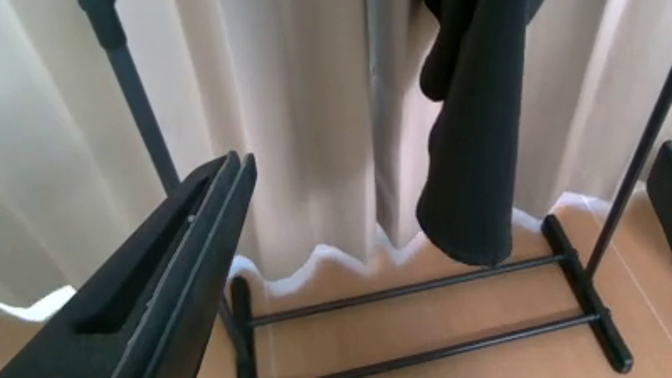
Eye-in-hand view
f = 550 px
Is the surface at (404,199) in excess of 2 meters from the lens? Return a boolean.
false

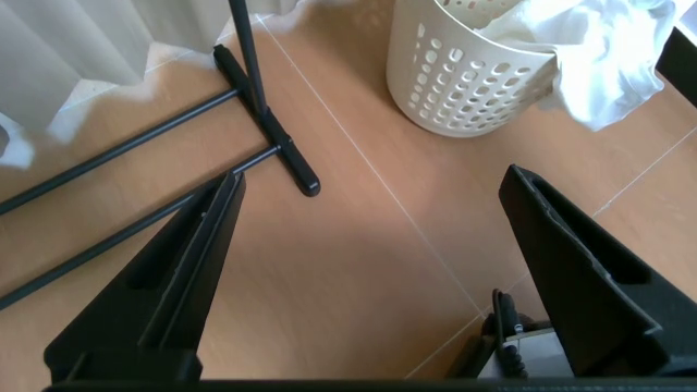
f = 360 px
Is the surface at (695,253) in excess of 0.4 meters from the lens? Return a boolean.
true

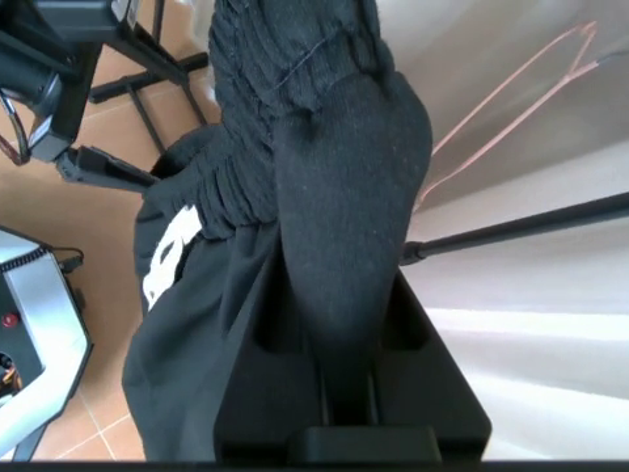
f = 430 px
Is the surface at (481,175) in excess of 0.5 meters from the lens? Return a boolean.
true

